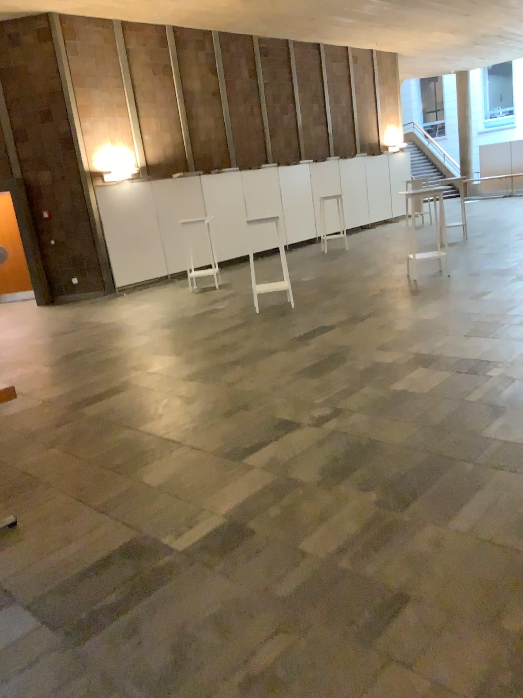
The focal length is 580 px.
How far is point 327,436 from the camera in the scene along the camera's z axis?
11.7 feet

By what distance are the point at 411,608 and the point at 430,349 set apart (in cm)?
299

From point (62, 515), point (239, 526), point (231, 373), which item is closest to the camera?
point (239, 526)

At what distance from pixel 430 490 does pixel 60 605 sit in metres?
1.73

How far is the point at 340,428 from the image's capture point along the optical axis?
3.65 meters

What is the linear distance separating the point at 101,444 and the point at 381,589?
2282 millimetres

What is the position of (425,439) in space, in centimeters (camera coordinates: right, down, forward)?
(95, 56, 336)

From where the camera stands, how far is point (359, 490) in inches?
114

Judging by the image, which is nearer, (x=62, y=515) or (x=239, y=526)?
(x=239, y=526)

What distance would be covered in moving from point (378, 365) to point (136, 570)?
2.68m

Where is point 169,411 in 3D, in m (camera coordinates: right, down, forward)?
(-0.67, 0.52, 4.29)

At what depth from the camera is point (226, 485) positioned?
3.13 metres

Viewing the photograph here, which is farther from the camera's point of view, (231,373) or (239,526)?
(231,373)

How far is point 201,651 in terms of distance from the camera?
202 cm

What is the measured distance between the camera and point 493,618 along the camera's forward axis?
1.99 metres

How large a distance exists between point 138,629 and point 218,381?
2710 mm

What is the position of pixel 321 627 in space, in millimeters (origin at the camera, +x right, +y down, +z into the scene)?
(216, 1007, 2053)

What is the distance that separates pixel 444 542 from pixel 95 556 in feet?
5.05

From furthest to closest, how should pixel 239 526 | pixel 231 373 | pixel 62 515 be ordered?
pixel 231 373 > pixel 62 515 > pixel 239 526

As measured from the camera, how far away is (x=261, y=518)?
2779 mm

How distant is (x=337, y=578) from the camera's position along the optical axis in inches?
90.1

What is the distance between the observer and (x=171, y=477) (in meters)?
3.30
